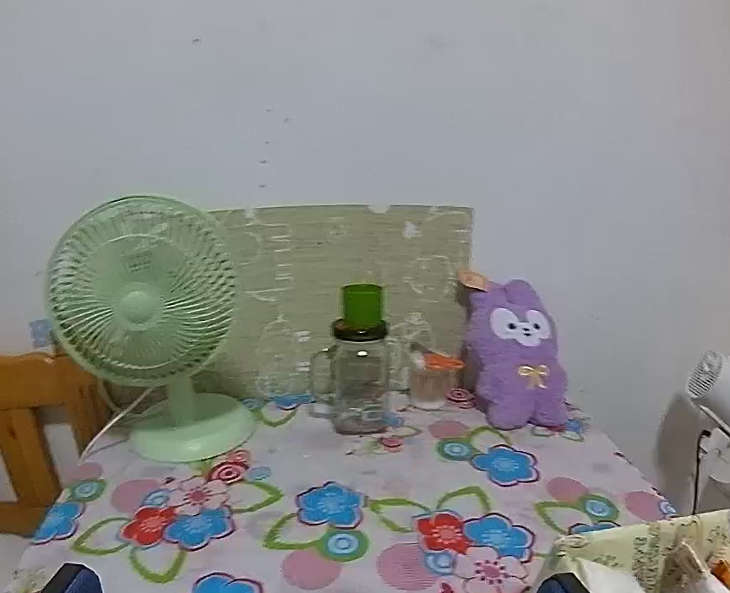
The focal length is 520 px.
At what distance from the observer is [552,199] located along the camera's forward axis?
77.4 centimetres

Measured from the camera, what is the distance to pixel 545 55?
72.2 cm

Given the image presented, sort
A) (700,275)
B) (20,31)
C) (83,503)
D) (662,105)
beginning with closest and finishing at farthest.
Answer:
(83,503)
(20,31)
(662,105)
(700,275)

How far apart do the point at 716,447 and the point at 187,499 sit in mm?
847

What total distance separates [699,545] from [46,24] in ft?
3.269

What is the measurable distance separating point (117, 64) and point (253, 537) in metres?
0.655

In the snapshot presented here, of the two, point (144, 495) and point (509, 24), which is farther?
point (509, 24)

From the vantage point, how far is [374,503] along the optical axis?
0.509 m

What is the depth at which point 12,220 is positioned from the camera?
2.158 ft

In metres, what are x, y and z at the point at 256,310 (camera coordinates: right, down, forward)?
(-0.158, 0.018, 0.752)

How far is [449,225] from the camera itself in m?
0.764

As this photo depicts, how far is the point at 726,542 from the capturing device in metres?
0.325

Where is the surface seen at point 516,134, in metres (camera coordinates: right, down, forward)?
(0.229, -0.253, 0.745)

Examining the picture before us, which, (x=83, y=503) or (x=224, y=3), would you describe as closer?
(x=83, y=503)

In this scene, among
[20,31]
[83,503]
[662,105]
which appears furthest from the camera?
[662,105]

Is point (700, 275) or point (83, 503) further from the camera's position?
point (700, 275)

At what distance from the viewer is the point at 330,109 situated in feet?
2.308

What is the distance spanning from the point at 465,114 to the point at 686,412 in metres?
0.714

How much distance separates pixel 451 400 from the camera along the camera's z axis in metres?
0.764

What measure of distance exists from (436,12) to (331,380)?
55.9 centimetres

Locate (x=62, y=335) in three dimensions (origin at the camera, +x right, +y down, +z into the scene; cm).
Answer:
(-33.1, 2.9, 50.7)

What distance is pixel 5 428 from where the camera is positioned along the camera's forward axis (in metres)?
0.692

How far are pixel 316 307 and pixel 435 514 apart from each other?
370mm
